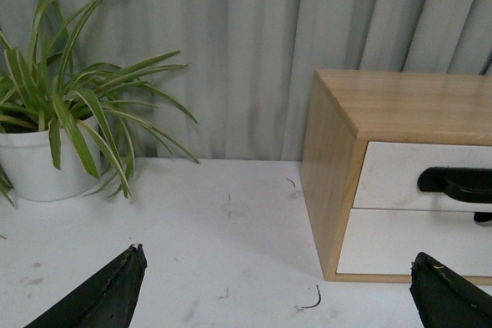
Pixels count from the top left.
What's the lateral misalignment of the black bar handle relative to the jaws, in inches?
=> 9.0in to the right
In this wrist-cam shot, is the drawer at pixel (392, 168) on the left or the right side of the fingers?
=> right
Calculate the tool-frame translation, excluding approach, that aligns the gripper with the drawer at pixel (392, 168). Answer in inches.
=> 5.6in to the right / 3.5in down
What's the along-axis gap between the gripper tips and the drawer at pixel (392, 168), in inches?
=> roughly 8.7in
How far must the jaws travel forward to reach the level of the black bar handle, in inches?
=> roughly 7.9in
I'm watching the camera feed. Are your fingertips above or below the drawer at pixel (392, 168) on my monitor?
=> below
